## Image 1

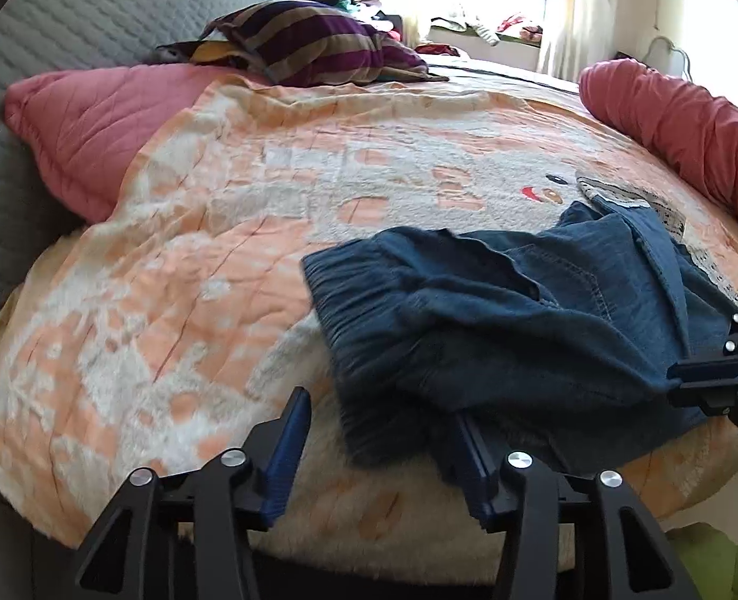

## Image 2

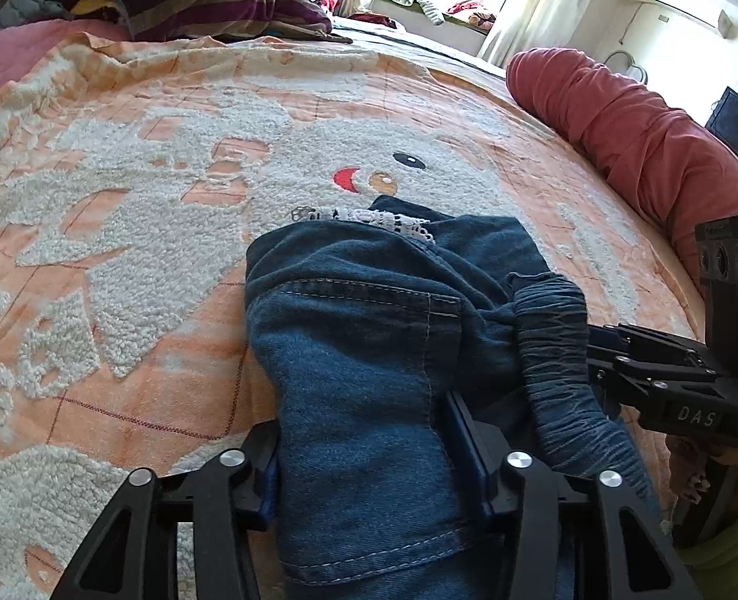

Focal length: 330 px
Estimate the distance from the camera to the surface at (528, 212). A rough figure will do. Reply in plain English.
303 millimetres.

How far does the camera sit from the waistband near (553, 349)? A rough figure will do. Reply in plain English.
It's 111 millimetres away.

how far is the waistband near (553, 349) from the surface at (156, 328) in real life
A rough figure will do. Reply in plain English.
I get 170 millimetres.

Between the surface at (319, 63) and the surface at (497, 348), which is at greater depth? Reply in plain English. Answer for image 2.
The surface at (319, 63) is the farther one.

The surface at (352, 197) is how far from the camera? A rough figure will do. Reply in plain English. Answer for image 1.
It's about 313 millimetres away.

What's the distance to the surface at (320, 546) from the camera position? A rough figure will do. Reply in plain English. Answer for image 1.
115 millimetres, roughly.

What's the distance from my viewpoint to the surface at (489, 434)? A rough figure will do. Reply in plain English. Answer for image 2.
Estimated at 86 millimetres.

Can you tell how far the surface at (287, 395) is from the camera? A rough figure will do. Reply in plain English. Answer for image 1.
It's roughly 154 millimetres from the lens.

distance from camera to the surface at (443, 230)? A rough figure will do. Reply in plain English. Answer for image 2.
The depth is 171 millimetres.

